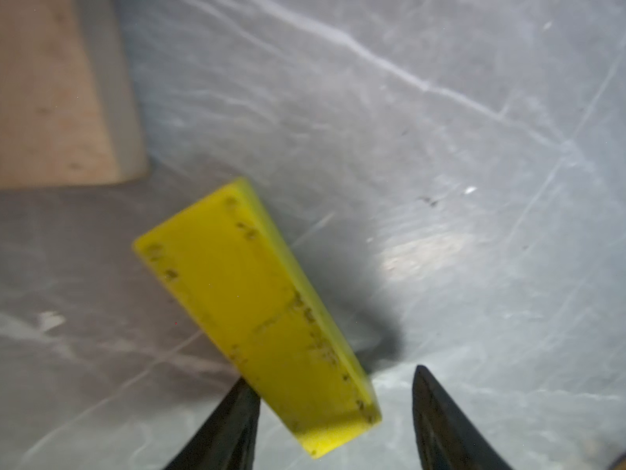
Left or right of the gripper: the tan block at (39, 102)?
Left
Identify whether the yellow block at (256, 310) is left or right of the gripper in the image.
Left
